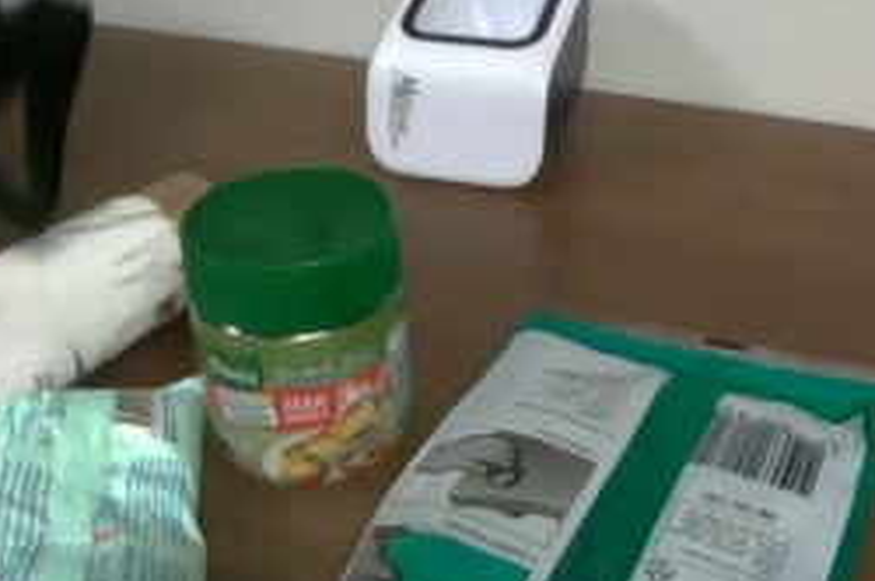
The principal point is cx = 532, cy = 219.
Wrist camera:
Q: where is the jar relative to the camera? answer as x, y, z in centimetres, using x right, y down, z forward.
A: [-7.3, 0.3, 34.0]
Q: where is the green package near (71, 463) relative to the camera? answer as x, y, z in centimetres, using x right, y down, z forward.
A: [-13.2, 7.0, 32.6]
